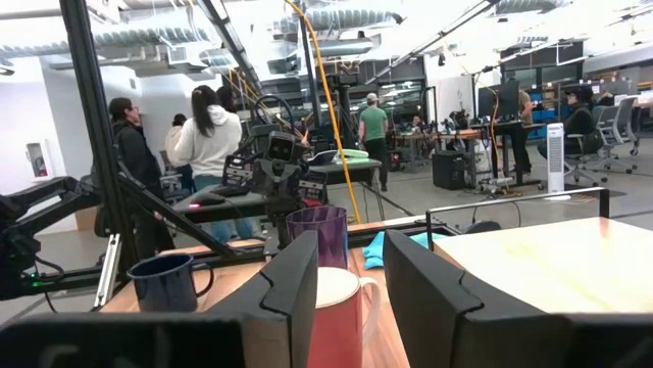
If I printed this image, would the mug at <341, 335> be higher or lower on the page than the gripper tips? lower
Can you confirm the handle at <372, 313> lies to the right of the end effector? yes
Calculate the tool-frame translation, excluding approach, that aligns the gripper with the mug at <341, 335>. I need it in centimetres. right 0.4cm, down 18.6cm
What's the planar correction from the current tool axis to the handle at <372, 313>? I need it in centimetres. right 4.5cm, down 22.1cm
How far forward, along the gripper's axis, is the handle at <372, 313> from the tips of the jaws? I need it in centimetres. 21.8cm
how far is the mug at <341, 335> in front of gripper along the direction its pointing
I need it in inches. 5.8in
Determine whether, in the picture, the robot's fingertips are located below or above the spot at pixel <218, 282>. above
